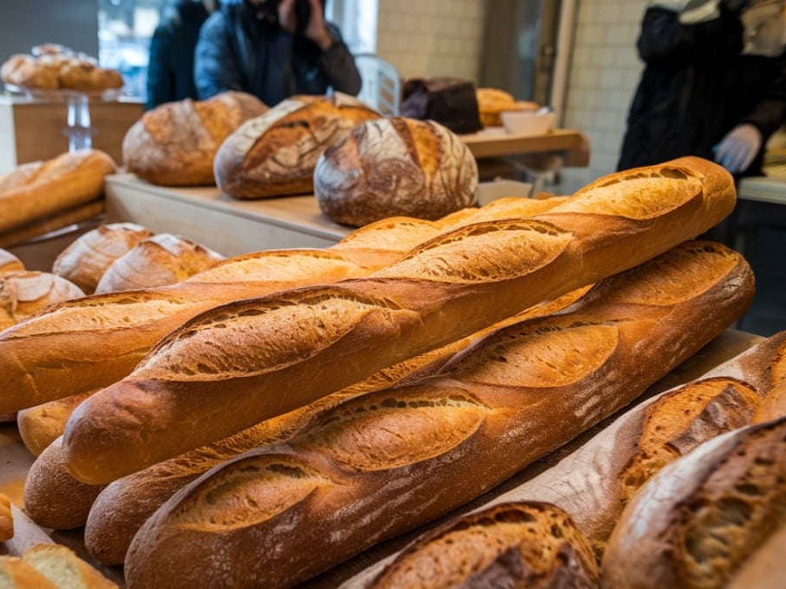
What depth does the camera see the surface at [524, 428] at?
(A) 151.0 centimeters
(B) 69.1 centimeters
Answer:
(B) 69.1 centimeters
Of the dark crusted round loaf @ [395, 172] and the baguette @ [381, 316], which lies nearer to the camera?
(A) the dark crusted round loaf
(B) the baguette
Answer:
(B) the baguette
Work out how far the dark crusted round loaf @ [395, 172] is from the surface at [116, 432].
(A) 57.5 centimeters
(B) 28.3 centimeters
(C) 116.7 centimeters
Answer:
(A) 57.5 centimeters
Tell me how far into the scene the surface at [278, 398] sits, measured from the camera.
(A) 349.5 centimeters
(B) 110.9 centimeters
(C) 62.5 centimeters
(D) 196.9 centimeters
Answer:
(C) 62.5 centimeters
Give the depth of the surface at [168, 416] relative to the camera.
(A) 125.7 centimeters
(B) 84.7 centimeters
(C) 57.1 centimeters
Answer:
(C) 57.1 centimeters
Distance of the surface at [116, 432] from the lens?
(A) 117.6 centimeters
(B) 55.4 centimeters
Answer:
(B) 55.4 centimeters
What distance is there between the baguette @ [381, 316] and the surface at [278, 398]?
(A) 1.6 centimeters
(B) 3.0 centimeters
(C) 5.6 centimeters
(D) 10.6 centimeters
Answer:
(D) 10.6 centimeters
